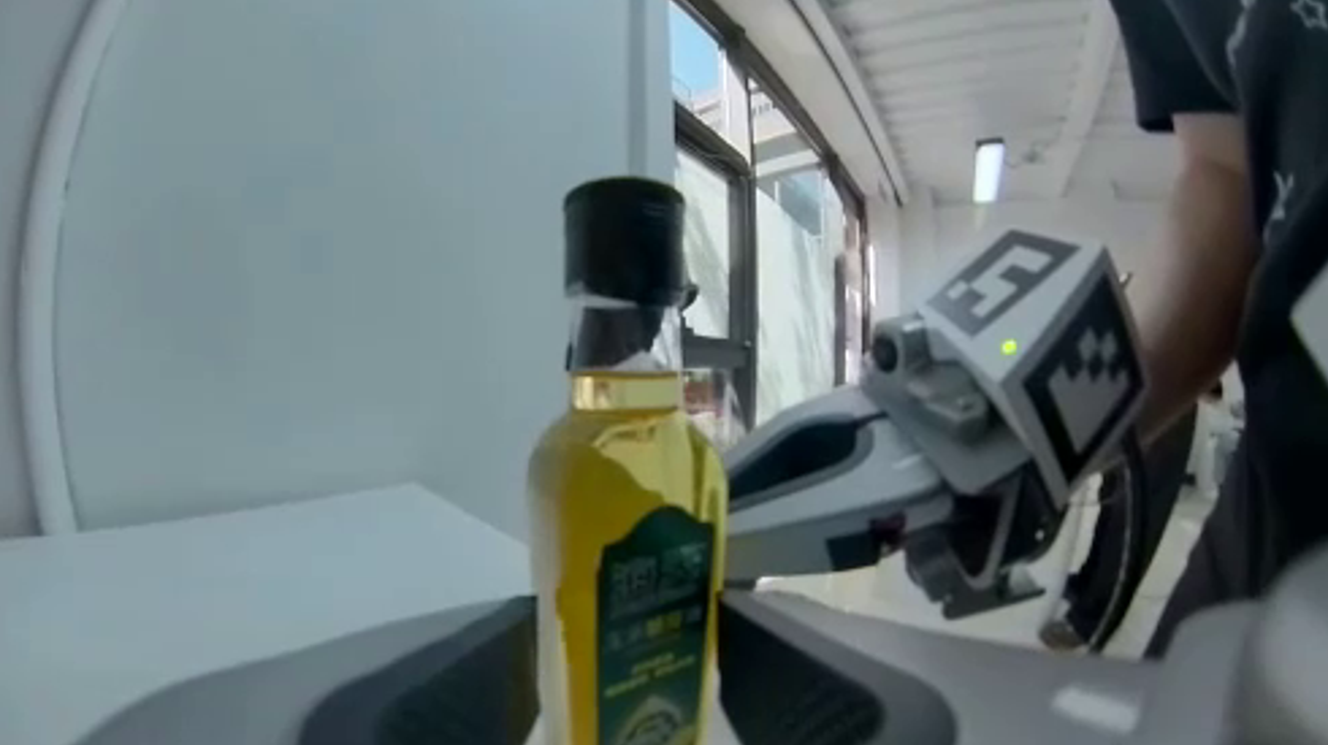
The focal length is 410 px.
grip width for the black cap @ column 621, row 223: 31 millimeters.
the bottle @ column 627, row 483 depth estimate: 102 millimeters.
